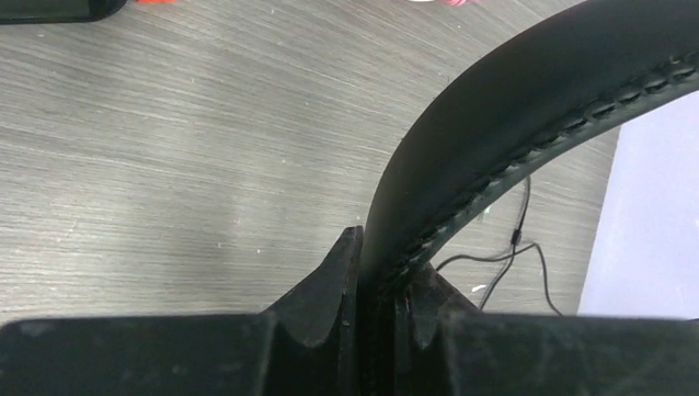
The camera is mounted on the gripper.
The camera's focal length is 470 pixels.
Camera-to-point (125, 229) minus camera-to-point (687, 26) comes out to 27.8 cm.
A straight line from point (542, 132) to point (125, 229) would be 33.2 cm long.
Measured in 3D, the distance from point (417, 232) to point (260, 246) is 33.7 cm.
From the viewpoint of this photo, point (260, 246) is 40.7 cm away.
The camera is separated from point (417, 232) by 8.2 cm.
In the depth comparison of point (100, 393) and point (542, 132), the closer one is point (100, 393).
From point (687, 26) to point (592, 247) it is 78.9 cm.
